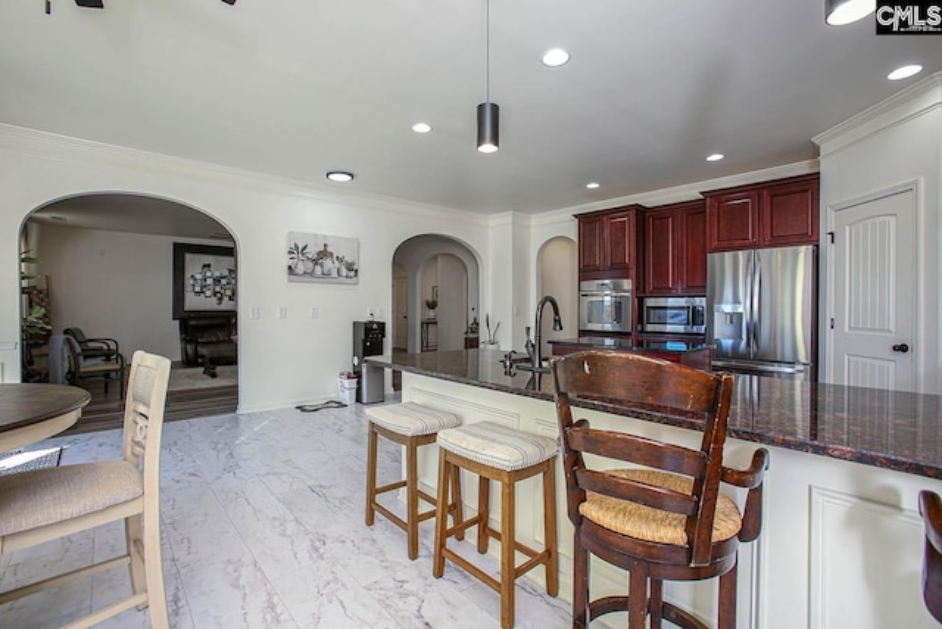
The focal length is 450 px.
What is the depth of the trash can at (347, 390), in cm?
516.4
